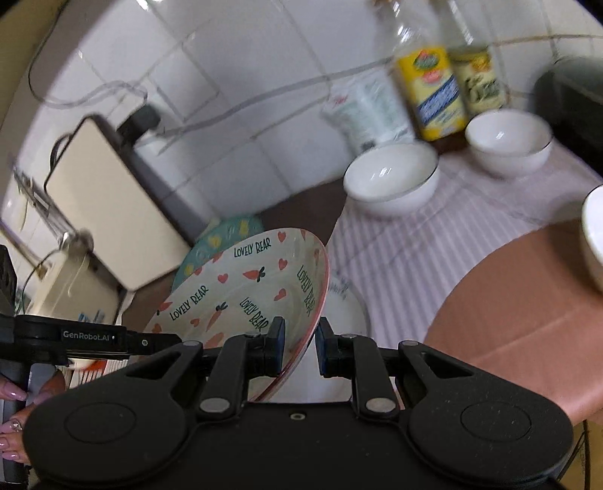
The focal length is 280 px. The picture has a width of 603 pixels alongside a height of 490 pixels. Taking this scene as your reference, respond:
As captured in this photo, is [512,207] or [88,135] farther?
[88,135]

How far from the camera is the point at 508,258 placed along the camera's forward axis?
0.21 m

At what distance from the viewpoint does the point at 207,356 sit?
0.08m

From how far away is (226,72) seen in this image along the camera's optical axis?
30.2cm

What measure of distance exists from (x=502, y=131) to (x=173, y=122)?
449 mm

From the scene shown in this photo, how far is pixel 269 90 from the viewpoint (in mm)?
323

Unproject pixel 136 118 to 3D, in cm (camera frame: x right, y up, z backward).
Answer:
(-22.7, 19.5, -31.1)

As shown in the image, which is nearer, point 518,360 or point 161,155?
point 518,360

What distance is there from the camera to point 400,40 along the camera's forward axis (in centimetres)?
25.5

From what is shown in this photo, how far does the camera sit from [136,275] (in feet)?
1.67

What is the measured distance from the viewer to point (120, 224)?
0.44 meters

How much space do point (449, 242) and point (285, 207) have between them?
0.841 feet

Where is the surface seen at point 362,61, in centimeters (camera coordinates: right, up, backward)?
(8.1, 24.9, -28.7)

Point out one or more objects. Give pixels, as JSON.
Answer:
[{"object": "plain white plate", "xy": [347, 313]}]

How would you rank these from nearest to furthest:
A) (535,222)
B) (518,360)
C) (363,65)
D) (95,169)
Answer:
1. (518,360)
2. (535,222)
3. (363,65)
4. (95,169)

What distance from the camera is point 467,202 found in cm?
27.8

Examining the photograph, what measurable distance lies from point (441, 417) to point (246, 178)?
42.7 centimetres

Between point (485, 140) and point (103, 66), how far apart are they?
532mm
